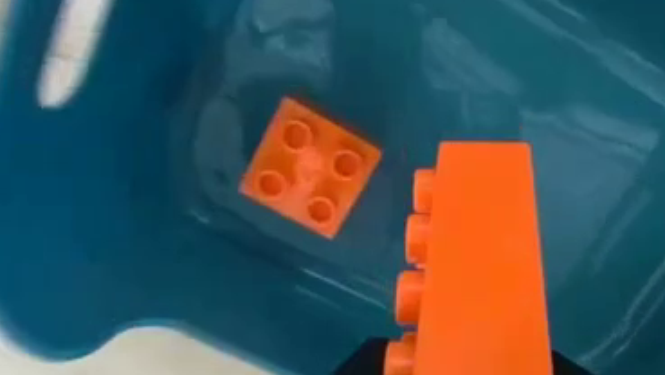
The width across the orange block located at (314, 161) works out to 0.031 metres.
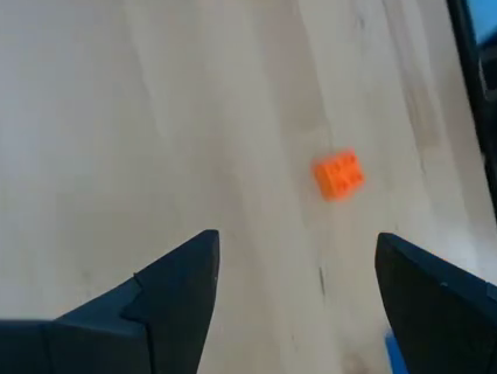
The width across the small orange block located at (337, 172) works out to 0.036 metres.
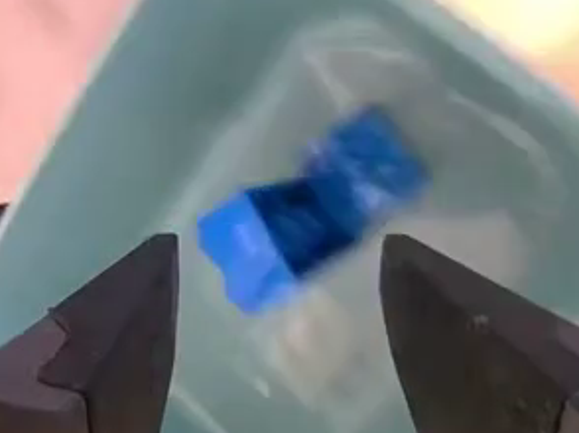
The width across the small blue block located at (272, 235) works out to 0.040 metres.
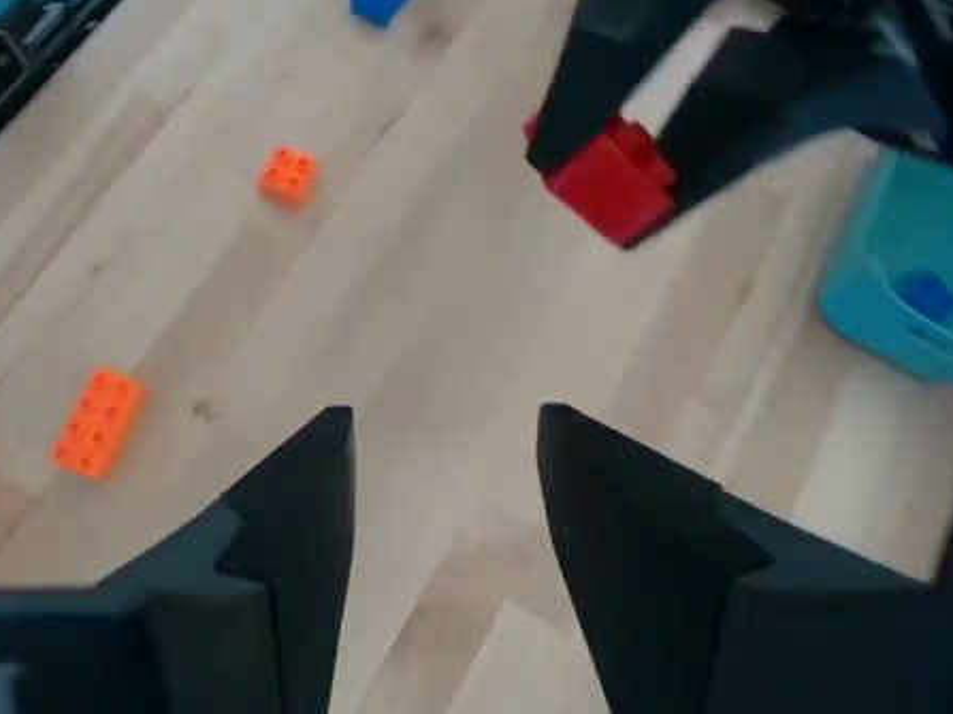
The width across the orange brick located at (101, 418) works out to 0.037 metres.
